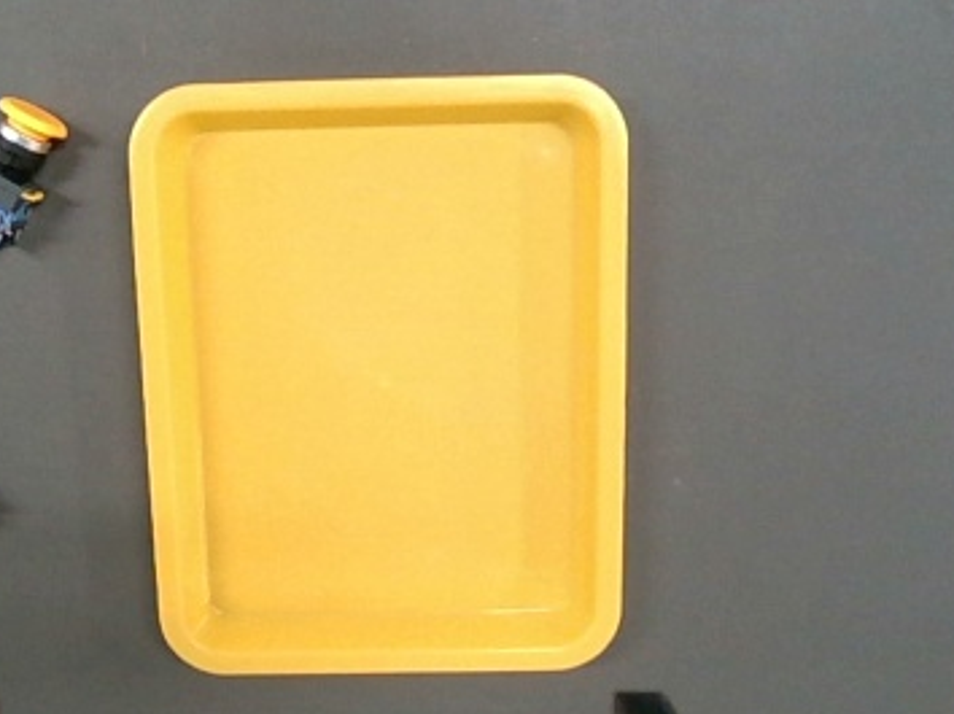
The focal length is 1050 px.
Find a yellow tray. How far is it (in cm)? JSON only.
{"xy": [381, 373], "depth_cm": 60.2}
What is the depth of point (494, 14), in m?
0.568
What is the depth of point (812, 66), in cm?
56.6
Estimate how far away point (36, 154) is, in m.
0.570
